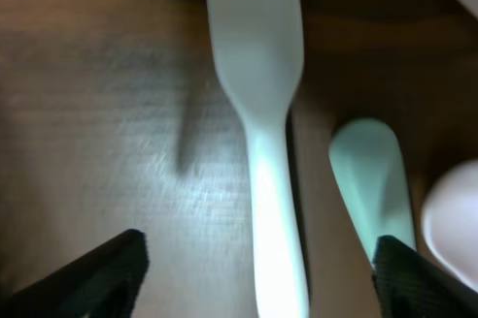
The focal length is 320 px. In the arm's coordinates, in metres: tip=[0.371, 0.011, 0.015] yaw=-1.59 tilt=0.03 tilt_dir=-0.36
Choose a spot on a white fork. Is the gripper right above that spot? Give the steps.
White fork: pixel (256, 23)
Spot straight below the gripper: (257, 211)
Gap right in the image ≈ 0.000 m
Gap up in the image ≈ 0.065 m
Image right, in the arm's axes = (cos(yaw), sin(yaw)) = (cos(-1.59), sin(-1.59)) = (-0.019, -1.000)
Image up, in the arm's axes = (-sin(yaw), cos(yaw)) = (1.000, -0.019)
Move = gap right × image right + gap up × image up = 0.000 × (-0.019, -1.000) + 0.065 × (1.000, -0.019) = (0.065, -0.001) m
Target = tip + move = (0.371, 0.011) + (0.065, -0.001) = (0.436, 0.010) m
Length of the move = √(0.065² + (-0.001)²) = 0.065 m
Lined up (within 0.02 m)? 0.065 ≥ 0.02, so no
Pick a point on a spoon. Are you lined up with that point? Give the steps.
Spoon: pixel (476, 207)
Spot straight below the gripper: (257, 211)
Gap right in the image ≈ 0.080 m
Gap up in the image ≈ 0.004 m
Image right, in the arm's axes = (cos(yaw), sin(yaw)) = (cos(-1.59), sin(-1.59)) = (-0.019, -1.000)
Image up, in the arm's axes = (-sin(yaw), cos(yaw)) = (1.000, -0.019)
Move = gap right × image right + gap up × image up = 0.080 × (-0.019, -1.000) + 0.004 × (1.000, -0.019) = (0.002, -0.080) m
Target = tip + move = (0.371, 0.011) + (0.002, -0.080) = (0.373, -0.069) m
Length of the move = √(0.002² + (-0.080)²) = 0.080 m
Lined up (within 0.02 m)? 0.080 ≥ 0.02, so no
